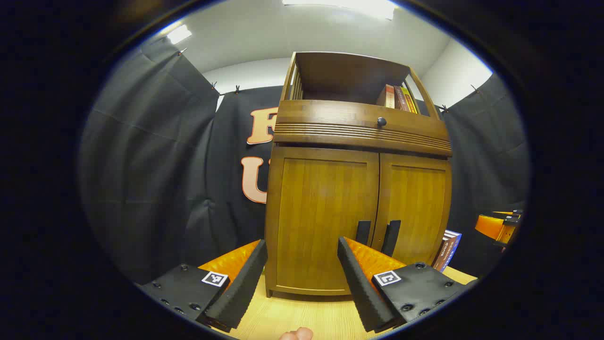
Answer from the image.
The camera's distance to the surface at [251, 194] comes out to eight hundred eighty-seven millimetres.
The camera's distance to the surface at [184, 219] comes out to six hundred fifty-seven millimetres.
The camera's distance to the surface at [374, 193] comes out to three hundred fifty millimetres.
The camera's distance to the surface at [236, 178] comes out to nine hundred fifty-nine millimetres.
